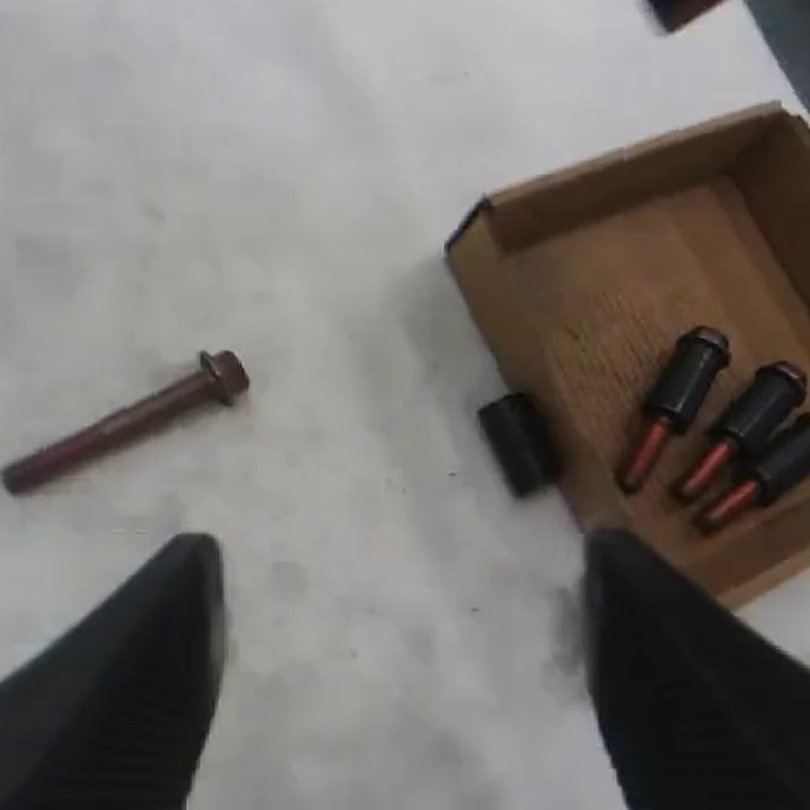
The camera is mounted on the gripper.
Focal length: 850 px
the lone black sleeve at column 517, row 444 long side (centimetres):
3.4
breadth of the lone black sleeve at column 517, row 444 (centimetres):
2.1
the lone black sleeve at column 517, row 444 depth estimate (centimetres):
28.6
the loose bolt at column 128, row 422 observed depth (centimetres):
25.2
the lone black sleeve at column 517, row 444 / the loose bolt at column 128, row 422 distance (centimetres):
12.5
